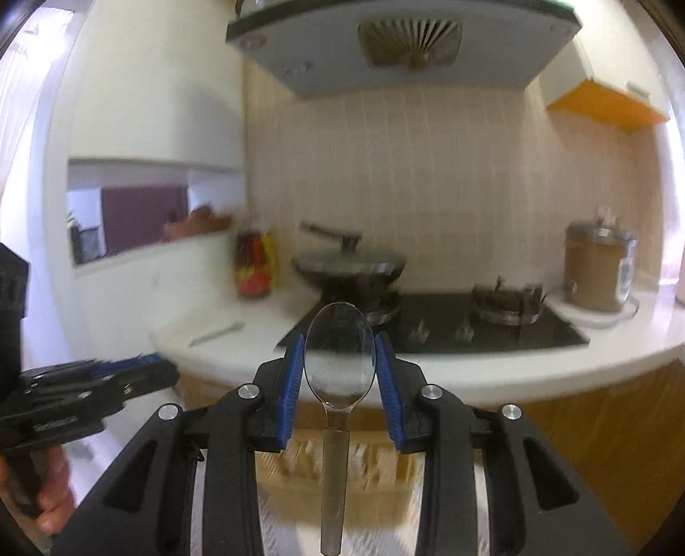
| range to pixel (518, 336) | 19.8 inches. |
| extra camera distance pixel (429, 139) compared to pixel (393, 312) | 4.9 inches. |
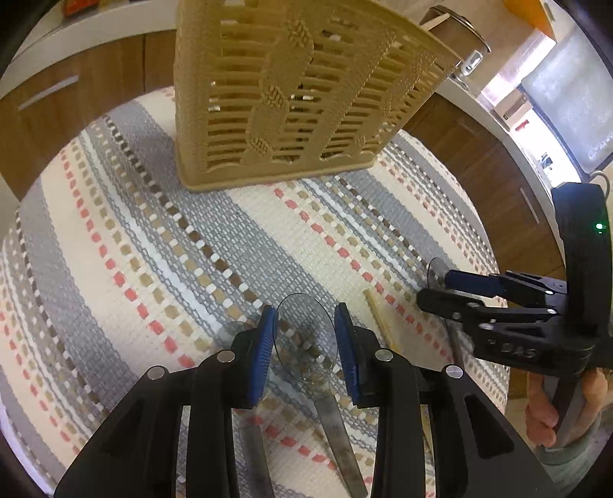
| range to pixel (169, 194) | 5.6 inches. |
| extra camera distance pixel (456, 353) compared to pixel (329, 344) | 1.3 inches. |
